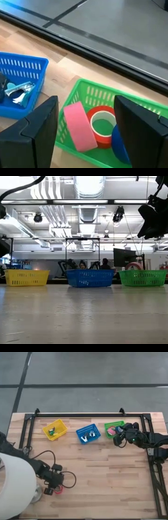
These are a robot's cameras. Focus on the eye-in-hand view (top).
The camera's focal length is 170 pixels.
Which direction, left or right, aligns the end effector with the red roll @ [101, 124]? Right.
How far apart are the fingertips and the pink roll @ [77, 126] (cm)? About 9.0 cm.
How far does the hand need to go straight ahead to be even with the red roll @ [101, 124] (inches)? About 5.1 in.
